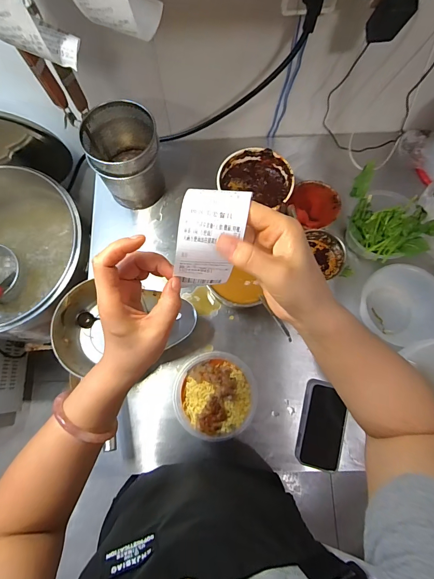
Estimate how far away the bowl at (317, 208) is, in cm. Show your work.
Edges: (287, 205), (341, 205)
True span across the line of sight ≈ 12.5 cm
Span in pixels = 341 - 287 = 54 px
Focal length ≈ 320 px
Depth = focal length · true span / span in pixels = 320 · 12.5 / 54 = 74.1 cm
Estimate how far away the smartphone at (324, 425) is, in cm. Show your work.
Edges: (327, 382), (312, 468)
True span across the line of sight ≈ 17.7 cm
Span in pixels = √((327 - 312)² + (468 - 382)²) = 87 px
Depth = focal length · true span / span in pixels = 320 · 17.7 / 87 = 65.1 cm
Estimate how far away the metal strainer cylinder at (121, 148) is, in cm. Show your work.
Edges: (125, 99), (125, 208)
True span across the line of sight ≈ 24.8 cm
Span in pixels = 208 - 99 = 109 px
Depth = focal length · true span / span in pixels = 320 · 24.8 / 109 = 72.8 cm
